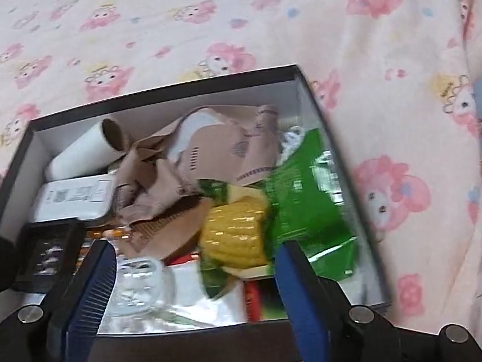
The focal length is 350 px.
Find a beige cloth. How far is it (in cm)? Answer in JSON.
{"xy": [199, 154], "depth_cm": 30.8}
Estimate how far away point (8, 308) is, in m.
0.252
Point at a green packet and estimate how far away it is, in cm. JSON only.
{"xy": [306, 199], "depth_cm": 22.0}
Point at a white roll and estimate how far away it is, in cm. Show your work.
Pixel: (86, 154)
Edges: (62, 179), (122, 129)
Size in pixels = √((122 − 62)² + (179 − 129)²) = 78 px
Real size ≈ 8.4 cm
Distance = focal length × real size ÷ size in pixels = 350 × 8.4 ÷ 78 = 37.7 cm
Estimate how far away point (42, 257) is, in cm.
30.2
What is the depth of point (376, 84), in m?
0.328
